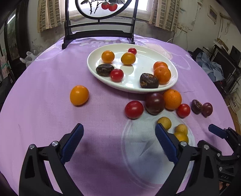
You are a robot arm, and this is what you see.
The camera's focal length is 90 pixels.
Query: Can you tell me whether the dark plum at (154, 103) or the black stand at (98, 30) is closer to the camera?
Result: the dark plum
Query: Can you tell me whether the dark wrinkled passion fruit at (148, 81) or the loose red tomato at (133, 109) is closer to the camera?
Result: the loose red tomato
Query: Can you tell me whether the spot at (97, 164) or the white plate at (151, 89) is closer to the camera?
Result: the spot at (97, 164)
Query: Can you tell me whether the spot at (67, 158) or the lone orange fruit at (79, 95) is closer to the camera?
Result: the spot at (67, 158)
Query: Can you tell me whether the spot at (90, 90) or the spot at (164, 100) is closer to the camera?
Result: the spot at (164, 100)
